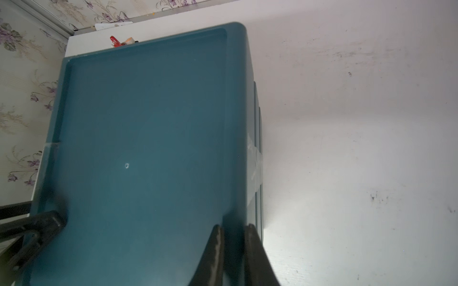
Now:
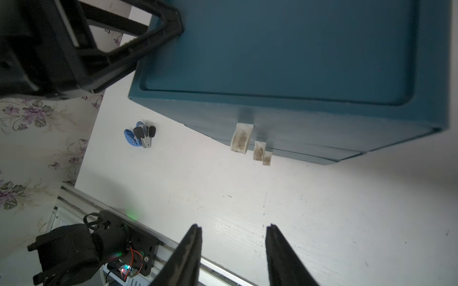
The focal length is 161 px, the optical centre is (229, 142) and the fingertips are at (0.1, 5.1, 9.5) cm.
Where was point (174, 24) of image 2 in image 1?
[51, 227]
